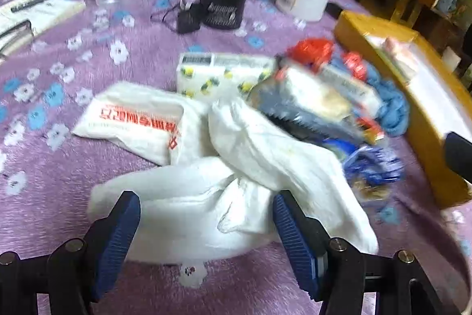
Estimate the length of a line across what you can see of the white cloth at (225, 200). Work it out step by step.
True size ≈ 8.7 cm
Edges: (221, 100), (228, 257)
Size in pixels = √((228 − 221)² + (257 − 100)²) = 157 px
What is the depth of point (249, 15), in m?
0.337
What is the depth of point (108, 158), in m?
0.175
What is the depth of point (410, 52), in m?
0.309
